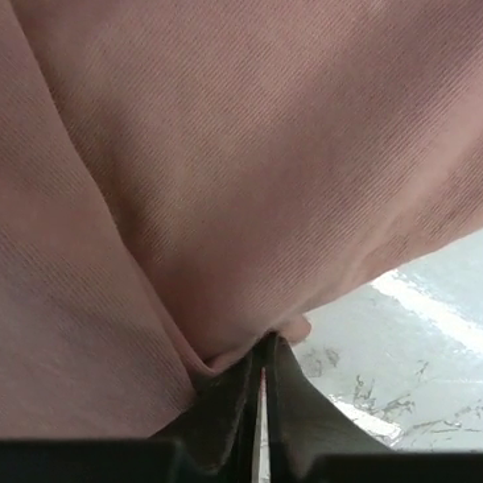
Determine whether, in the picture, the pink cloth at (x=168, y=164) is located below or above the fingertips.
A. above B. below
A.

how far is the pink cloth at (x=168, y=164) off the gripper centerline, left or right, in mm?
Left 19 millimetres

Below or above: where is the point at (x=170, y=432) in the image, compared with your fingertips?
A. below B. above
A.

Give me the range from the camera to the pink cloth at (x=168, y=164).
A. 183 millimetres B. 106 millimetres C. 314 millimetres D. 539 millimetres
B.

